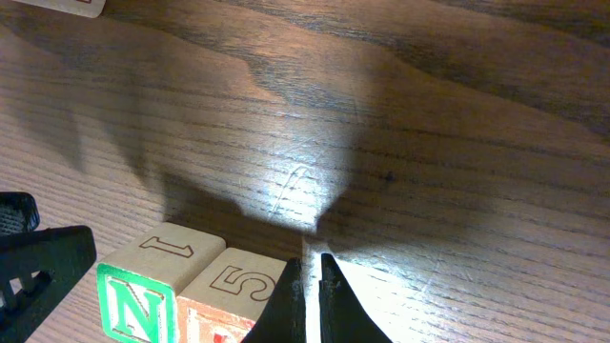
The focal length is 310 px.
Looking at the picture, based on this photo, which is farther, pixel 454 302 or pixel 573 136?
pixel 454 302

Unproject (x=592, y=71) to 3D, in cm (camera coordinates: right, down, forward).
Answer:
(6.9, -2.3, 7.3)

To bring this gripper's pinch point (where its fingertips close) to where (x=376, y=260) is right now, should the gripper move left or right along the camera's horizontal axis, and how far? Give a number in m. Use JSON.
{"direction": "right", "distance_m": 0.024}

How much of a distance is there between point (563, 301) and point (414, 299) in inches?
1.60

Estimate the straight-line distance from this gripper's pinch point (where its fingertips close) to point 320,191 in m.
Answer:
0.029

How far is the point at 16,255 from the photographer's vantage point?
8.1 centimetres

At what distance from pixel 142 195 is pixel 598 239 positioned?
14.9 cm

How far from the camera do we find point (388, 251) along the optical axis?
0.099m

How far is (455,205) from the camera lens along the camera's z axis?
0.294 ft

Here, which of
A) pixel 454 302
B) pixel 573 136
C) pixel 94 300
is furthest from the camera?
pixel 94 300

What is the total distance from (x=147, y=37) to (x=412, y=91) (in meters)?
0.089

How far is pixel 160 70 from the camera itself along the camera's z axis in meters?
0.106

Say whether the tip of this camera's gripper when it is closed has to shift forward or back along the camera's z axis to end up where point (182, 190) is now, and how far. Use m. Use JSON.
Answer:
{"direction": "forward", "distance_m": 0.022}

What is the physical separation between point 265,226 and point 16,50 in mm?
123

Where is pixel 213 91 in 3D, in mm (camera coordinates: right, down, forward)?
(-30, -26, 103)

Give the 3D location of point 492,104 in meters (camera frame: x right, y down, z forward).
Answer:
(0.050, -0.017, 0.080)

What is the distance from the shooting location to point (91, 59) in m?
0.114

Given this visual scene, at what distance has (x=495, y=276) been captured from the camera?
0.091 m

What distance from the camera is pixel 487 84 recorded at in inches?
3.13

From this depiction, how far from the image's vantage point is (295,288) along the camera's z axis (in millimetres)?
76

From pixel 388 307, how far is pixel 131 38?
128 millimetres

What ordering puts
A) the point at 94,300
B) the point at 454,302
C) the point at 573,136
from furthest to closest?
the point at 94,300 → the point at 454,302 → the point at 573,136

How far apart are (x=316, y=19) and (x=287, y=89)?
0.070ft

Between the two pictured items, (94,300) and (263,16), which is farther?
(94,300)

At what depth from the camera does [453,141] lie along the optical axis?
8.5 cm

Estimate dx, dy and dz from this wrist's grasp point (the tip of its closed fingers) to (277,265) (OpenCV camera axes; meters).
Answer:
(-0.008, -0.001, 0.014)
